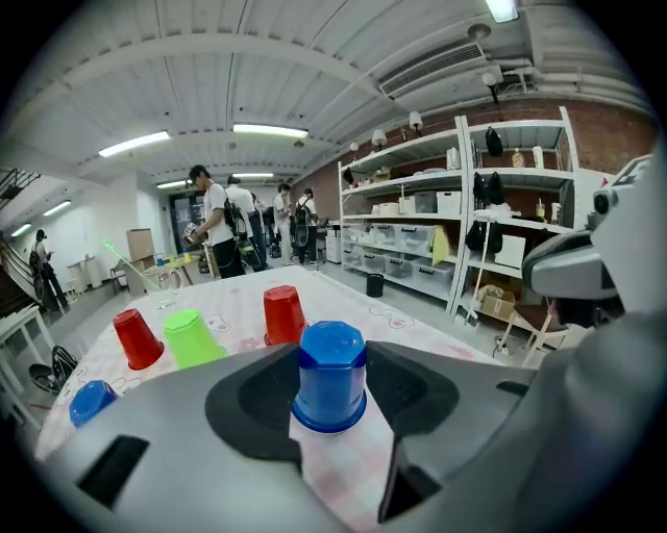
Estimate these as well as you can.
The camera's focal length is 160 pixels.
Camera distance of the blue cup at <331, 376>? About 8.3 centimeters.
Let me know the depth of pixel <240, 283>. The depth is 45.0 centimeters.
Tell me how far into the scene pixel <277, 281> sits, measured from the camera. Estimated at 46.1 centimeters.
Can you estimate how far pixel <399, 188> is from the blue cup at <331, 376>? Estimated: 245.7 centimeters.
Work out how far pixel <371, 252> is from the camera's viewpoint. Roughly 230.4 centimeters.
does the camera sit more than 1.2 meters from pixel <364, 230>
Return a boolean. True
